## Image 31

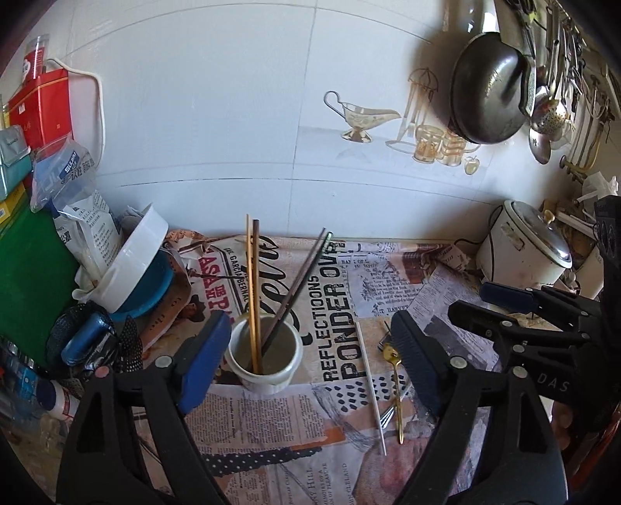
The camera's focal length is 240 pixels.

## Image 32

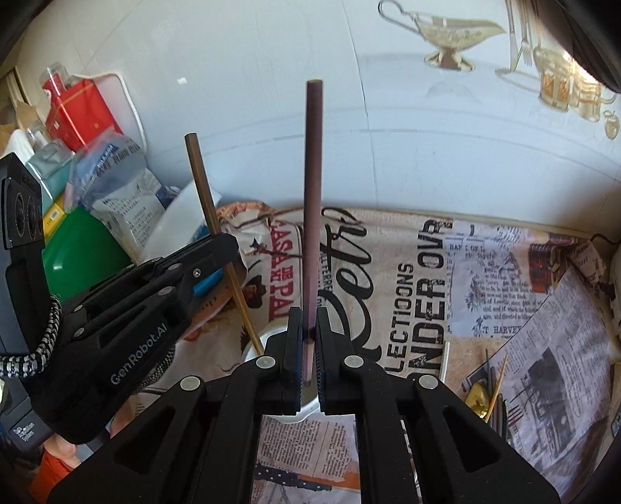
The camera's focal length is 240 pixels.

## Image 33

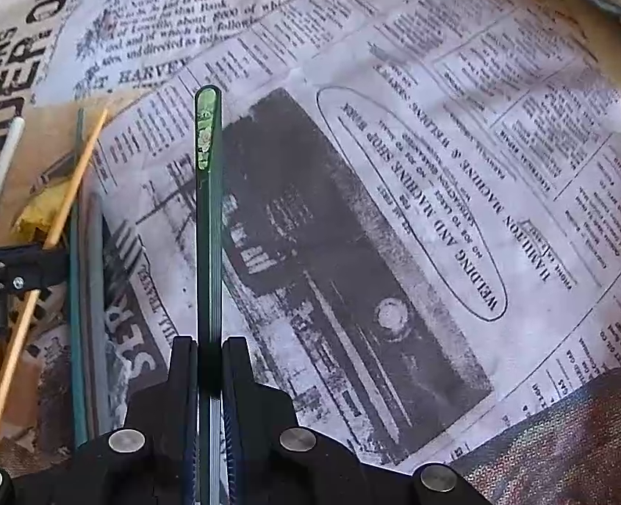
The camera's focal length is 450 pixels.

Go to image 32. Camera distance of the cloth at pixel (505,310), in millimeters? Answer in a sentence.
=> The range from the camera to the cloth at pixel (505,310) is 231 mm.
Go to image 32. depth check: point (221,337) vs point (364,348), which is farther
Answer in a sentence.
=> Of point (221,337) and point (364,348), the one with the larger depth is point (221,337).
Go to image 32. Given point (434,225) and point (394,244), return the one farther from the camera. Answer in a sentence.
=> For point (434,225) versus point (394,244), the deeper object is point (394,244).
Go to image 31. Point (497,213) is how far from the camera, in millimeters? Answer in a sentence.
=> The camera depth at point (497,213) is 462 mm.
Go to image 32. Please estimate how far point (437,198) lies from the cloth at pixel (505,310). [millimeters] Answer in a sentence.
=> Point (437,198) and the cloth at pixel (505,310) are 184 mm apart.
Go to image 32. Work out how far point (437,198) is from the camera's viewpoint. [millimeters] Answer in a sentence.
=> The depth of point (437,198) is 290 mm.
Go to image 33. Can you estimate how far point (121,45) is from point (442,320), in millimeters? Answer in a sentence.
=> A straight line from point (442,320) to point (121,45) would be 242 mm long.
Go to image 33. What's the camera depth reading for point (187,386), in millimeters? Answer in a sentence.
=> Relative to the camera, point (187,386) sits at a depth of 91 mm.
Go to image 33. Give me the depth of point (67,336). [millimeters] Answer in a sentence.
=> Point (67,336) has a depth from the camera of 190 mm.
